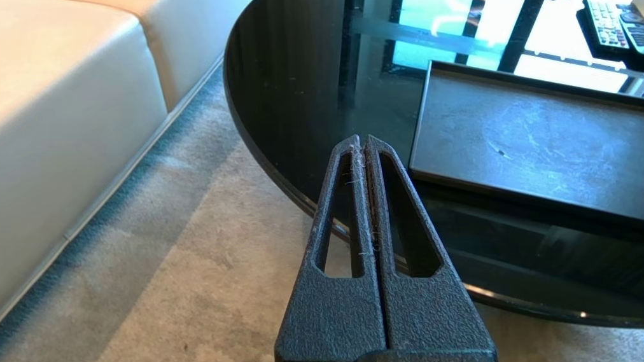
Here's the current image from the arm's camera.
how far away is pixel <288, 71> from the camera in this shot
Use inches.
Close to 25 inches.
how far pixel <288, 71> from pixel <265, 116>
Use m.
0.11 meters
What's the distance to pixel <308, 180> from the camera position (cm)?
48 centimeters, roughly.
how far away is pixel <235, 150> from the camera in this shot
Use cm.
115 centimeters.
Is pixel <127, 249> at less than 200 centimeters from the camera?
yes
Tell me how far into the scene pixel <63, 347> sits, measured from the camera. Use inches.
Roughly 31 inches from the viewpoint.
